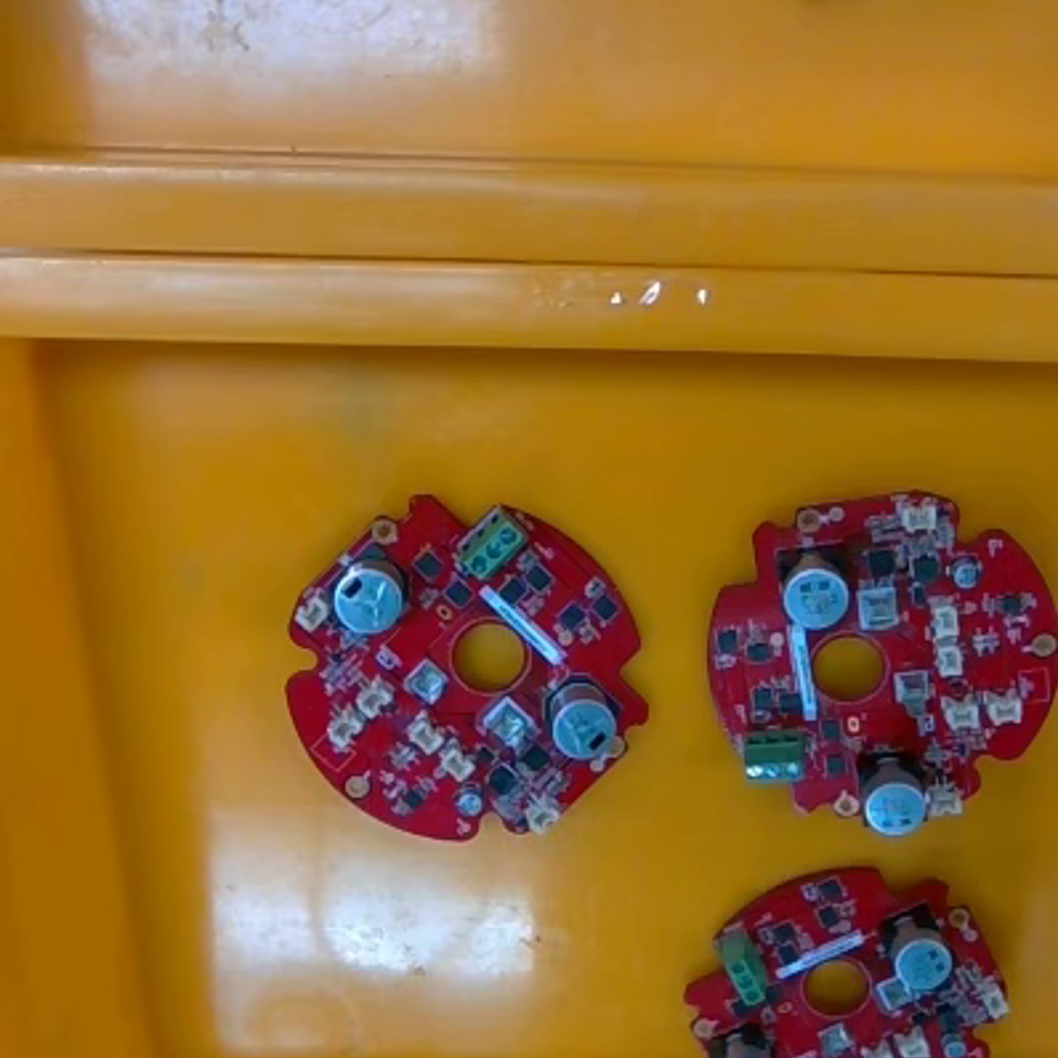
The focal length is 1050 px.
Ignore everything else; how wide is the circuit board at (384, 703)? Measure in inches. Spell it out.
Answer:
four inches
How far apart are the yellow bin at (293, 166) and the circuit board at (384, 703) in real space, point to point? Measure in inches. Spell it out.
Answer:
five inches
